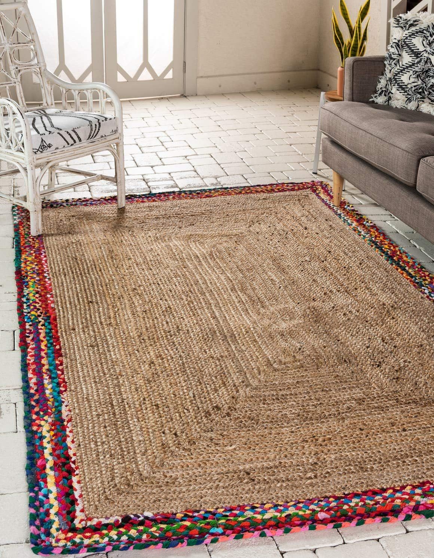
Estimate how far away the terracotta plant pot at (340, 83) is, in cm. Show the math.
Edges: (340, 66), (340, 96)
Actual size ≈ 19.4 cm
Size in the image = 96 − 66 = 30 px
Focal length ≈ 620 px
Depth = focal length × actual size ÷ size in the image = 620 × 19.4 ÷ 30 = 400.9 cm
